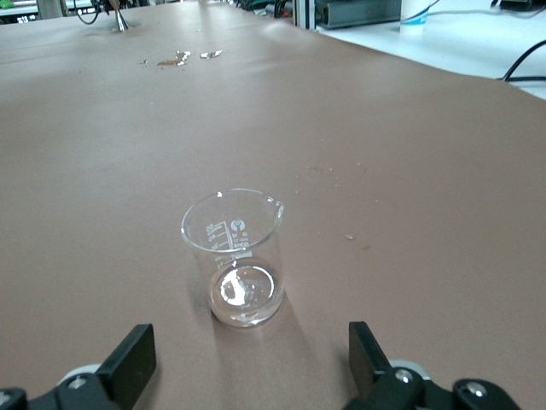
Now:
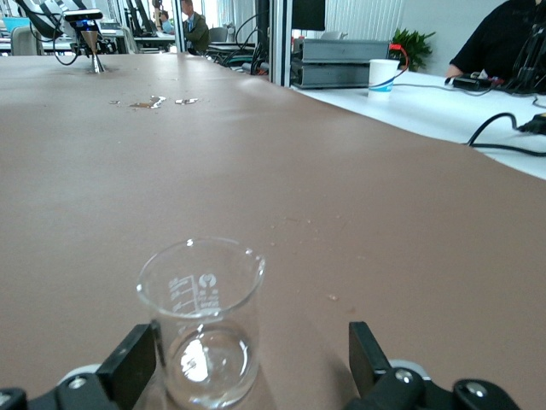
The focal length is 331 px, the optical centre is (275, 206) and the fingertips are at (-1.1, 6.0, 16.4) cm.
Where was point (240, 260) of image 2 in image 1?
[263, 207]
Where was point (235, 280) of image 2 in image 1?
[260, 224]
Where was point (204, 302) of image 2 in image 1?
[236, 243]
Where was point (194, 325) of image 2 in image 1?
[230, 261]
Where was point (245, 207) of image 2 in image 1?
[271, 158]
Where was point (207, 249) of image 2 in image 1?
[236, 199]
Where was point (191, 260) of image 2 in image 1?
[223, 209]
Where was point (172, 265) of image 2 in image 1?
[208, 213]
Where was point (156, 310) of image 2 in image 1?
[198, 250]
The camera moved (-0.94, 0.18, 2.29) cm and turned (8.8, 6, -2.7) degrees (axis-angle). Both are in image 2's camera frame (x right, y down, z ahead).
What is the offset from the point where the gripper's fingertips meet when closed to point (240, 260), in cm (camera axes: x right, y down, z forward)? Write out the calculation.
Same point in image 1: (263, 207)
Lens distortion: small, but the shift is too small to rely on once the turn is undone
Estimated depth ≈ 20.4 cm
Right of the camera = (x − centre x) × depth / focal length = (240 − 275) × 20.4 / 331 = -2.2 cm
Down from the camera = (y − centre y) × depth / focal length = (260 − 206) × 20.4 / 331 = 3.3 cm
From the fingertips = (right, down, depth) − fingertips = (-2.2, 3.3, 20.4) − (-1.1, 6.0, 16.4) = (-1.1, -2.7, 4.0) cm
Is that point where the fingertips would close? no
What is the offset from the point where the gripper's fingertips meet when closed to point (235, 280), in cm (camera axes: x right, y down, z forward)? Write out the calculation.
Same point in image 1: (260, 224)
Lens distortion: small, but the shift is too small to rely on once the turn is undone
Estimated depth ≈ 19.5 cm
Right of the camera = (x − centre x) × depth / focal length = (235 − 275) × 19.5 / 331 = -2.4 cm
Down from the camera = (y − centre y) × depth / focal length = (280 − 206) × 19.5 / 331 = 4.4 cm
From the fingertips = (right, down, depth) − fingertips = (-2.4, 4.4, 19.5) − (-1.1, 6.0, 16.4) = (-1.3, -1.6, 3.1) cm
Is that point where the fingertips would close? no
